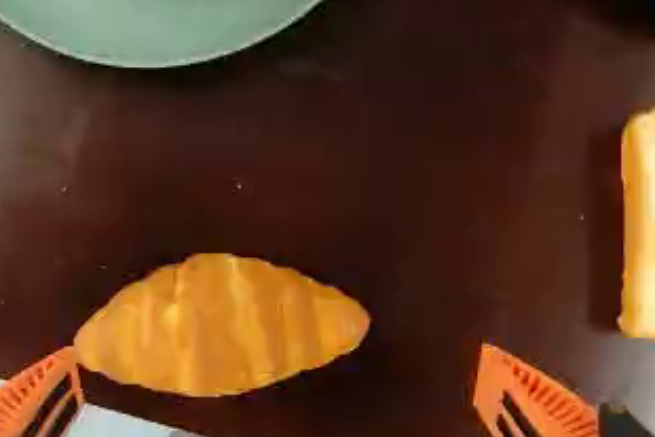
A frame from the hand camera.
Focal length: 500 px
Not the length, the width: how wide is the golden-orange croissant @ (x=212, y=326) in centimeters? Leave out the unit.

6.5

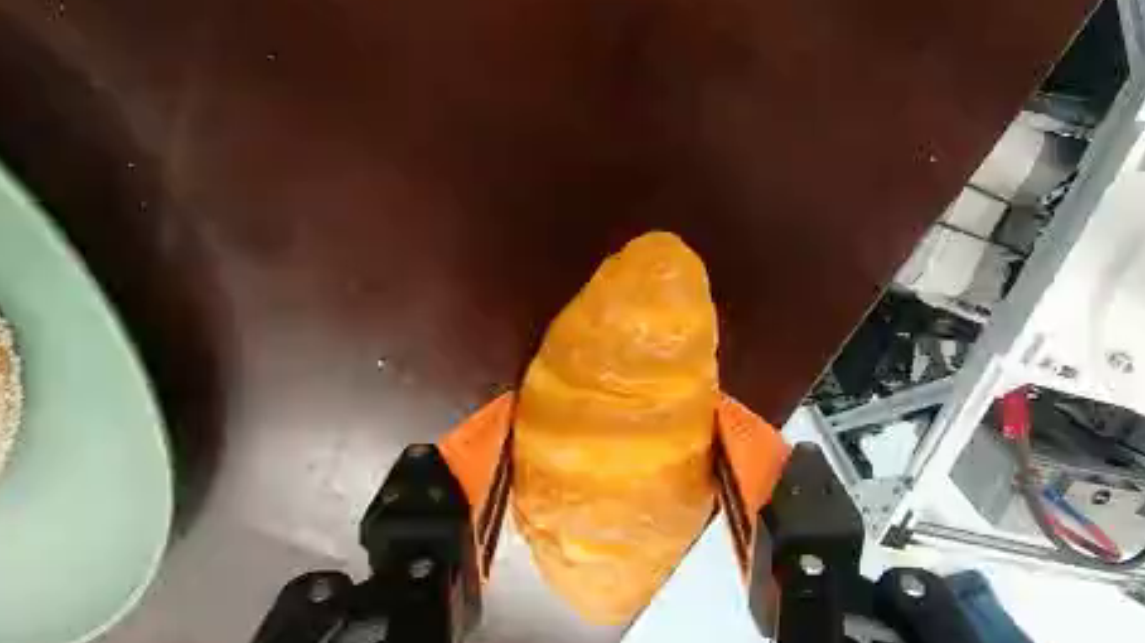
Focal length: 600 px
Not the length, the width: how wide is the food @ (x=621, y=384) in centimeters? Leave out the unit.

5.5

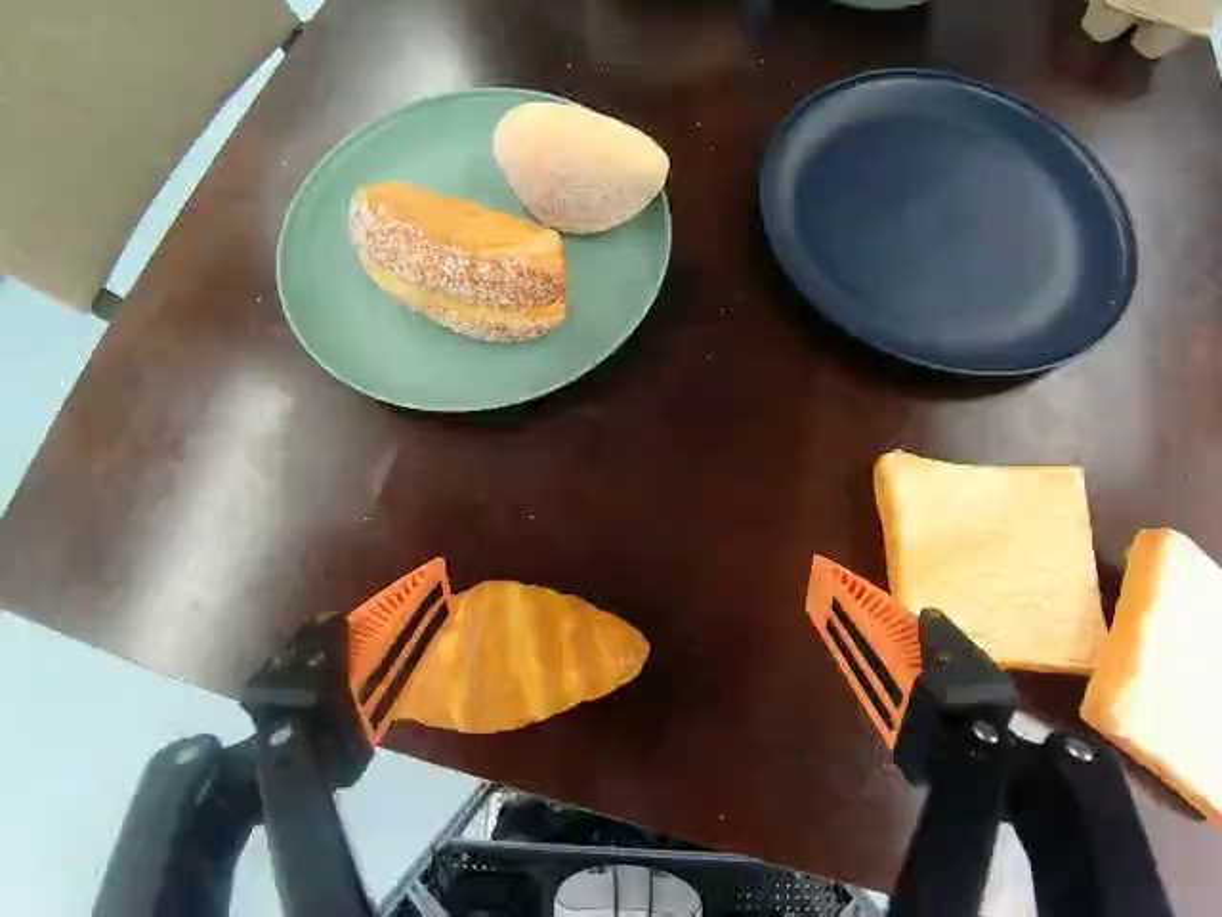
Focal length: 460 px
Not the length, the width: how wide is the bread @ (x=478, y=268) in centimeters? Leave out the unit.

6.8

